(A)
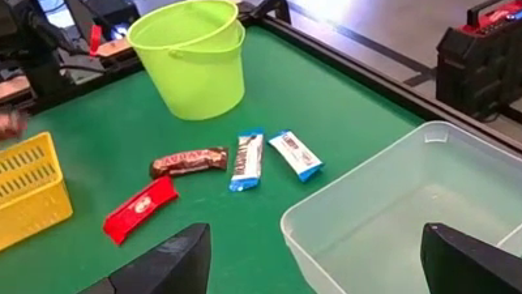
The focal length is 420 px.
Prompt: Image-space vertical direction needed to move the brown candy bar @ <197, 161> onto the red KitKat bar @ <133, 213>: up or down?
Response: Down.

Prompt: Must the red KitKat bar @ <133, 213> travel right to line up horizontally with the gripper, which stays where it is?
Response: Yes.

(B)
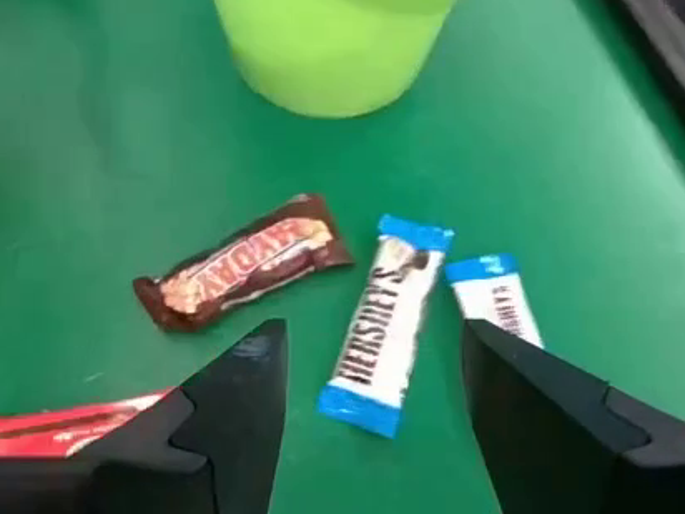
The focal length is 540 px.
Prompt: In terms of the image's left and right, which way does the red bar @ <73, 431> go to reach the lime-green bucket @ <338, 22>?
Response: Right.

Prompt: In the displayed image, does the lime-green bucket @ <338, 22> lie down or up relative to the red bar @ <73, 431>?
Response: Up.

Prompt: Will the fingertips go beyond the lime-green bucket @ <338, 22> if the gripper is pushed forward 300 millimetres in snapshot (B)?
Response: Yes.

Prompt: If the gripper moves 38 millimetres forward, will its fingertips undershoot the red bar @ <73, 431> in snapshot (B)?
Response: Yes.

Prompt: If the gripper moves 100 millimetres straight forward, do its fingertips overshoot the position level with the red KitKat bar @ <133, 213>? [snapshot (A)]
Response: No.

